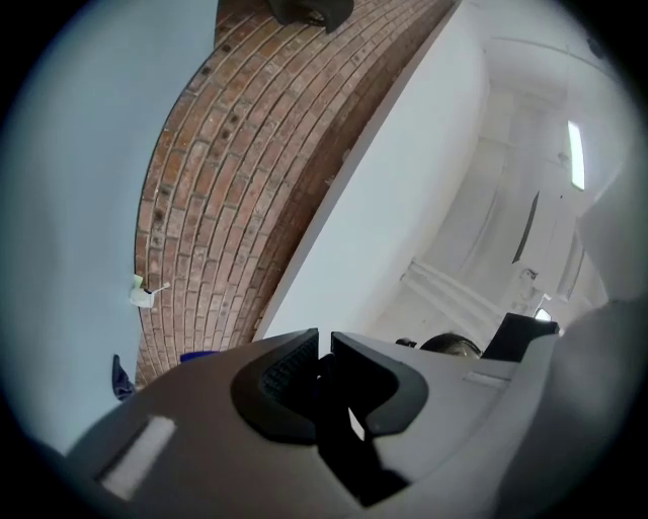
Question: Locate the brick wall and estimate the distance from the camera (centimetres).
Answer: 218,204, 48.4 centimeters

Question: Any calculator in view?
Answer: no

